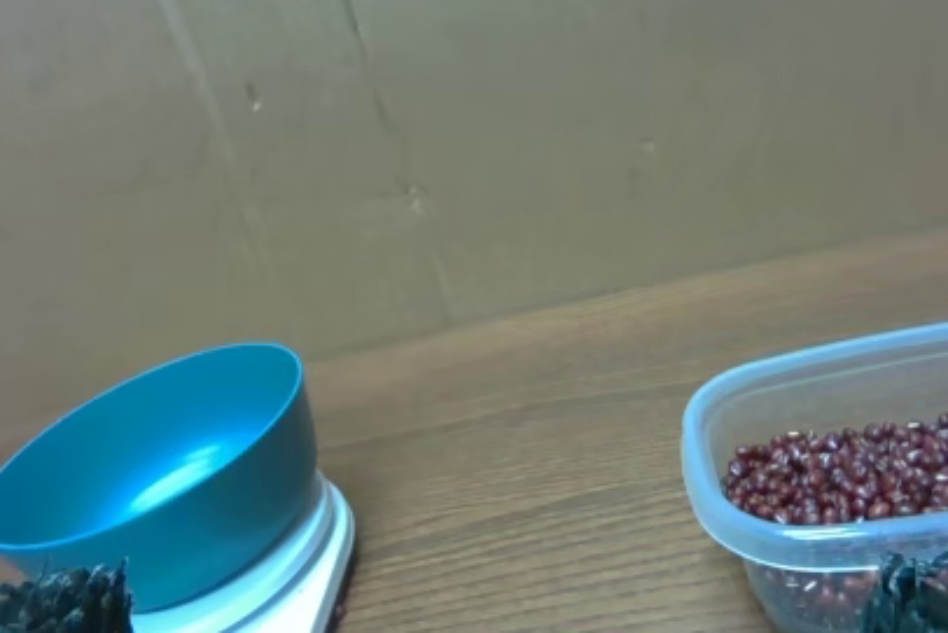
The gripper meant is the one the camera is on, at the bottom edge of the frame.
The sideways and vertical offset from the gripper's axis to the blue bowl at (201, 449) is 18.1 cm left and 18.3 cm down.
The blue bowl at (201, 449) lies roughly 40.4 cm from the fingertips.
